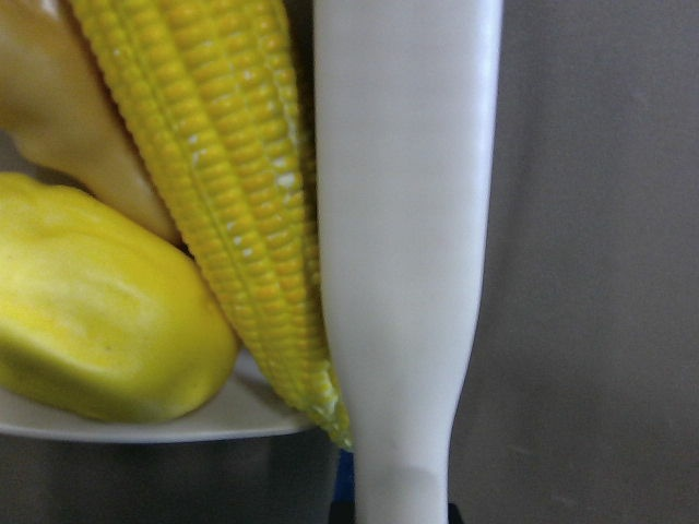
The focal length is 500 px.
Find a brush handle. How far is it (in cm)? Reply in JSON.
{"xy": [406, 68], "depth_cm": 9.8}
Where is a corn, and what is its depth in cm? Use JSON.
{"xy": [200, 75], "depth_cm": 11.6}
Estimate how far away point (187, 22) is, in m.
0.112
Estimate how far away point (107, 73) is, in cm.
12.4
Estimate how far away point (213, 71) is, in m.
0.116
